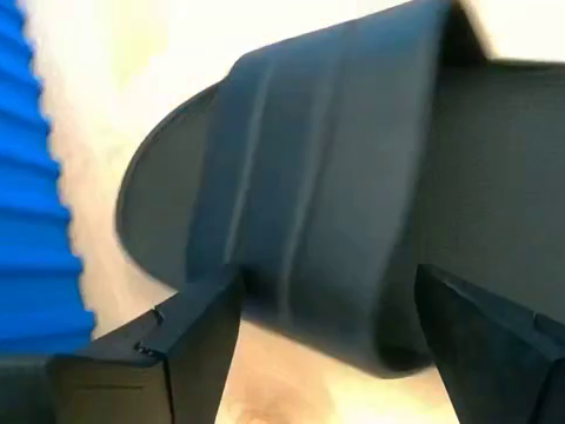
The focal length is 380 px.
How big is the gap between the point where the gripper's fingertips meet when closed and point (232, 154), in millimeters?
48

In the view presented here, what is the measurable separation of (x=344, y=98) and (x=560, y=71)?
3.15 inches

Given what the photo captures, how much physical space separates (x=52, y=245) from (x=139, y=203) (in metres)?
0.06

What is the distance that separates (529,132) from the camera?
0.12m

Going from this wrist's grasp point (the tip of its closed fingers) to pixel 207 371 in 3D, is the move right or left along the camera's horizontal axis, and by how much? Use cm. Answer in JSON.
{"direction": "left", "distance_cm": 2.6}

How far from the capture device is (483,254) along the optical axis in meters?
0.12

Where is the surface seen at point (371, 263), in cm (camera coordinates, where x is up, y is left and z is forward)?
(-1.2, -2.1, 9.0)

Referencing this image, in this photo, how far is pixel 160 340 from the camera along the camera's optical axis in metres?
0.06

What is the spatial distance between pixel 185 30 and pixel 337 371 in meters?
0.19

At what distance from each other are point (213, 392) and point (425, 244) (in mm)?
86

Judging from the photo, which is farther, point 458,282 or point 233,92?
point 233,92

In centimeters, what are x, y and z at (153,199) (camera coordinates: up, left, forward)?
(0.6, 6.0, 17.9)

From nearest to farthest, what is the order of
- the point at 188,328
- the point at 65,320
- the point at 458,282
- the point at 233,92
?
the point at 188,328
the point at 458,282
the point at 233,92
the point at 65,320

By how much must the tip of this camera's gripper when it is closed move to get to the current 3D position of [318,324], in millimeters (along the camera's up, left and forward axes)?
(-9, 1, -10)

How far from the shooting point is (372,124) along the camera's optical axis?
0.10 m

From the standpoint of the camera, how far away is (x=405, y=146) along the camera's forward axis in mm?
90

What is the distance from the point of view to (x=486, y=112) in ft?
0.43

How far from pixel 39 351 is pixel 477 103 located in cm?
20.5

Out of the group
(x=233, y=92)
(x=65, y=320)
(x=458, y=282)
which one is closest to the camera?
(x=458, y=282)

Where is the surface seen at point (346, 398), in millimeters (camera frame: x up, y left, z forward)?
(-72, -25, 144)

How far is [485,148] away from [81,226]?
0.20 meters

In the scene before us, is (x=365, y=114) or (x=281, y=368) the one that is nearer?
(x=365, y=114)

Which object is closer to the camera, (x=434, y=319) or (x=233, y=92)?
(x=434, y=319)

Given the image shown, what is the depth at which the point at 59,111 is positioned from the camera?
0.766 ft

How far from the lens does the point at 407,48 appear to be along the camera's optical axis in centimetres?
9.3

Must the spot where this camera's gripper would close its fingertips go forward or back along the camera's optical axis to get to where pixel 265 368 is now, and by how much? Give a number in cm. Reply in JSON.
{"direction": "forward", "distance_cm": 4.8}

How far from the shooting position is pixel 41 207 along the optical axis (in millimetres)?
196
